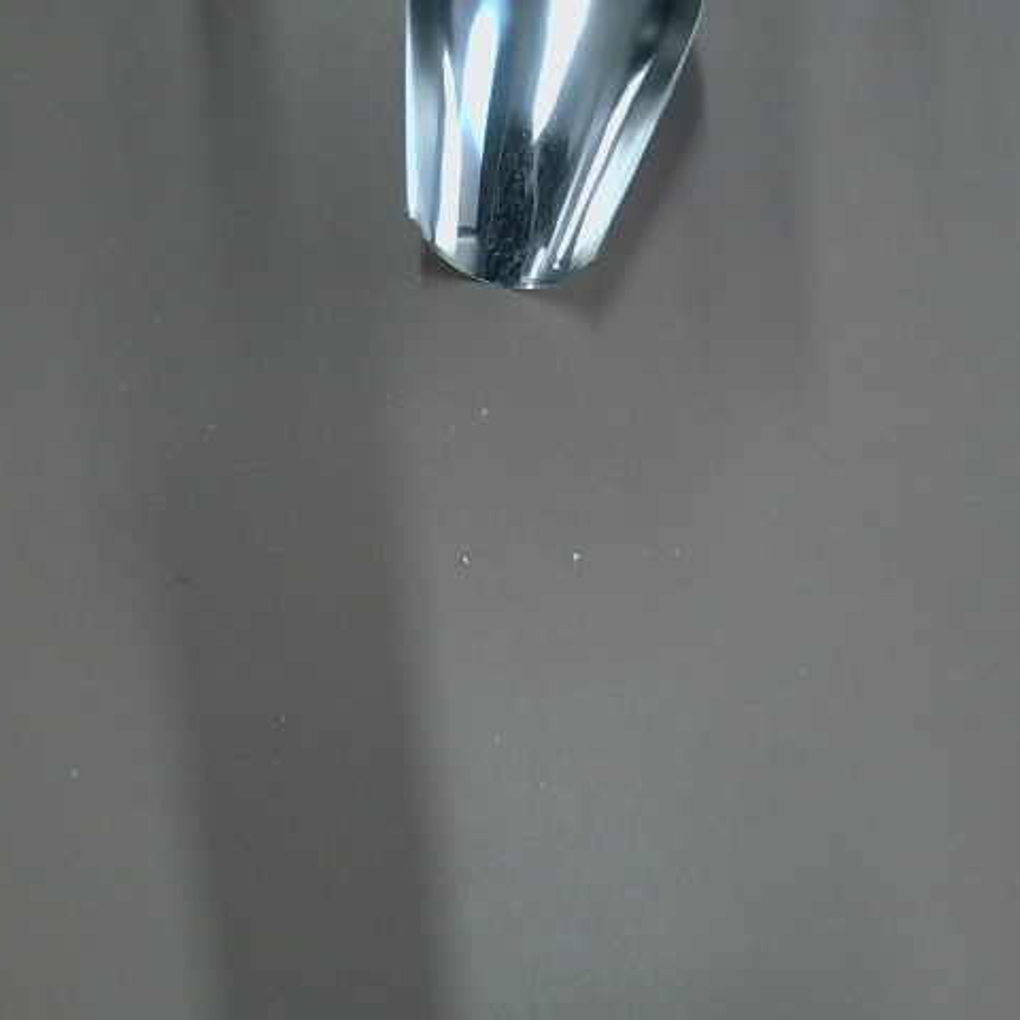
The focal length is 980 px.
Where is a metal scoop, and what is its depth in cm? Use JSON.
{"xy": [534, 128], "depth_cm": 33.5}
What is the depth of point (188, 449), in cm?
36.7
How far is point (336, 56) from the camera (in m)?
0.359
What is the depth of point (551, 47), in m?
0.331
